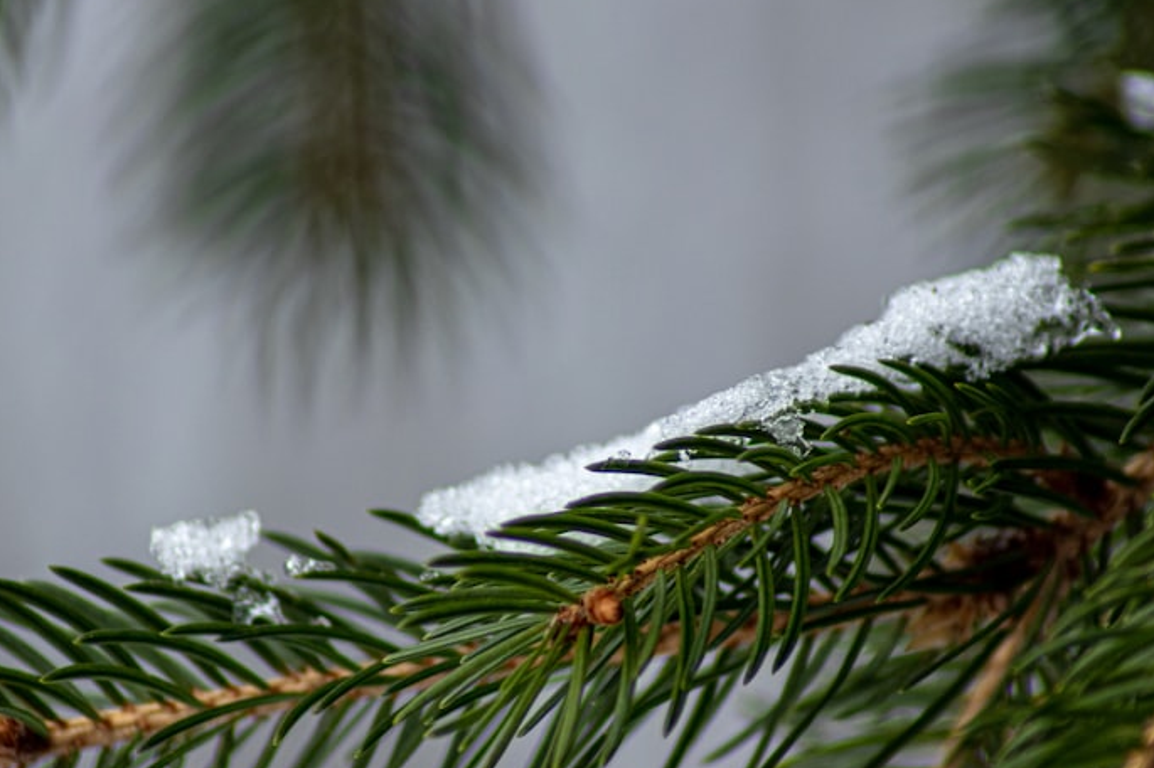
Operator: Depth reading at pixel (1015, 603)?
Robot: 25.3 centimeters
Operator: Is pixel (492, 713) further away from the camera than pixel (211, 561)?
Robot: no
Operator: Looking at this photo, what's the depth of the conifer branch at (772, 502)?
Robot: 22.8 centimeters
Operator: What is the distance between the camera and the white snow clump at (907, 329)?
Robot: 25.1 centimeters
